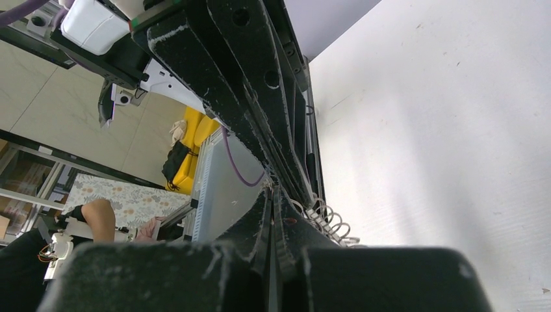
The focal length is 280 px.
**Is the camera more than 5 meters away from point (x=91, y=175)?
A. Yes B. No**
B. No

**Is the camera more than 0.4 meters away from point (x=365, y=85)?
A. Yes B. No**
A. Yes

**Is the camera more than 5 meters away from point (x=161, y=147)?
A. No B. Yes**
A. No

**Is the camera more than 1.4 meters away from point (x=164, y=153)?
A. No B. Yes**
B. Yes

**Is the camera more than 1 meter away from point (x=21, y=36)?
A. Yes B. No**
B. No

**Is the camera more than 0.1 meters away from point (x=247, y=61)?
A. No B. Yes**
B. Yes

**Distance of point (x=82, y=176) from the lens?
A. 2.31 meters B. 1.06 meters**
A. 2.31 meters

